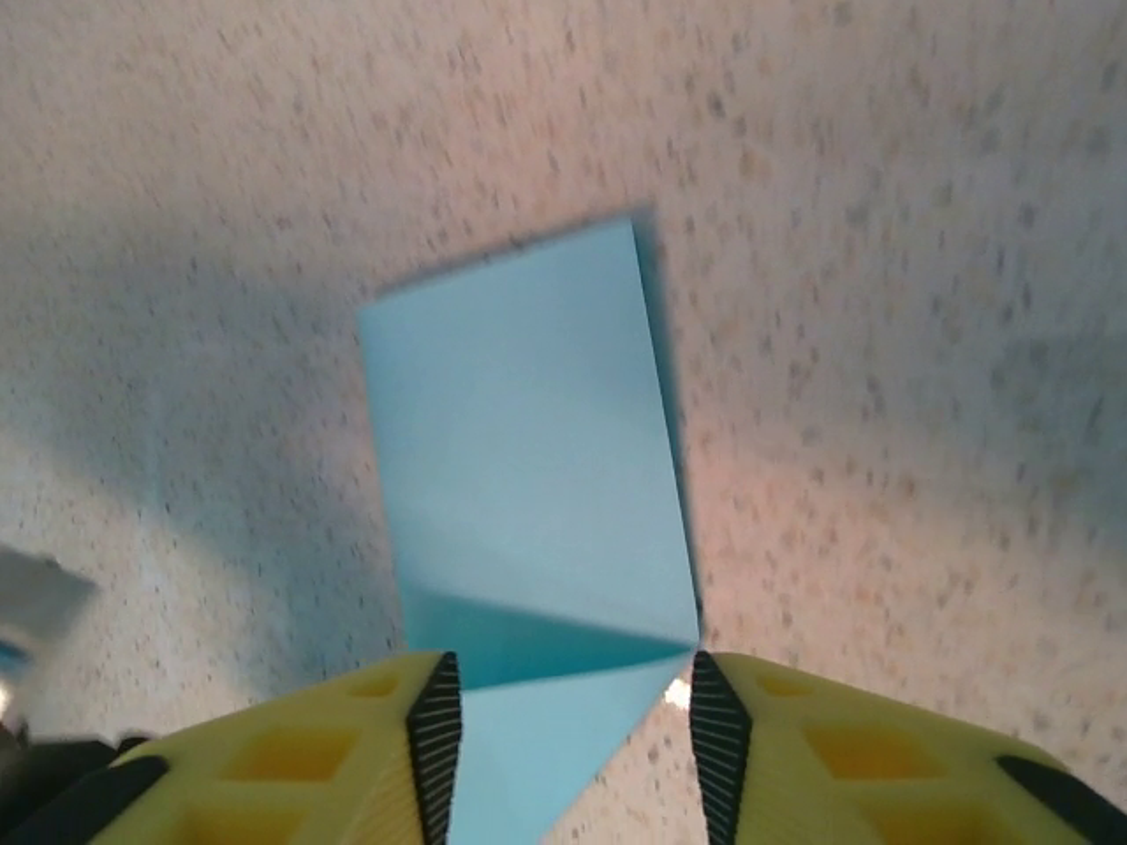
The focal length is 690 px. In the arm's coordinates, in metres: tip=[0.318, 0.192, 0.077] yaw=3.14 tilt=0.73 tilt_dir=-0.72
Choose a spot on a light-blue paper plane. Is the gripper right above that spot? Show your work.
Light-blue paper plane: at (525, 456)
Going straight down, the gripper lands at: (749, 588)
Gap right in the picture ≈ -0.060 m
Gap up in the picture ≈ 0.027 m
Picture right, in the arm's axes = (cos(yaw), sin(yaw)) = (cos(3.14), sin(3.14)) = (-1.000, 0.002)
Picture up, in the arm's axes = (-sin(yaw), cos(yaw)) = (-0.002, -1.000)
Move = gap right × picture right + gap up × picture up = -0.060 × (-1.000, 0.002) + 0.027 × (-0.002, -1.000) = (0.060, -0.027) m
New position = tip + move = (0.318, 0.192) + (0.060, -0.027) = (0.378, 0.165) m
Distance to move = √(0.060² + (-0.027)²) = 0.066 m
Lined up (within 0.02 m)? 0.066 ≥ 0.02, so no
